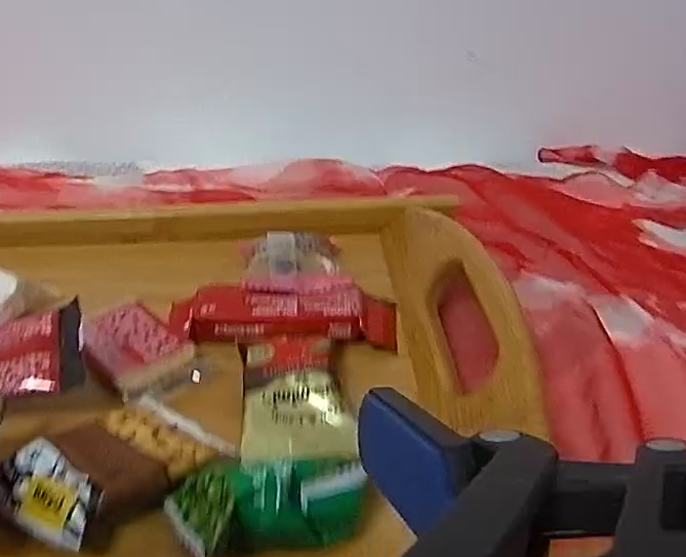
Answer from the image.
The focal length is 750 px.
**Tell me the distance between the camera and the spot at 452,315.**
32 cm from the camera.

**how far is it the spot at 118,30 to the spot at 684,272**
The distance is about 45 cm.

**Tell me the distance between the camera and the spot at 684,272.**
I'd say 40 cm.

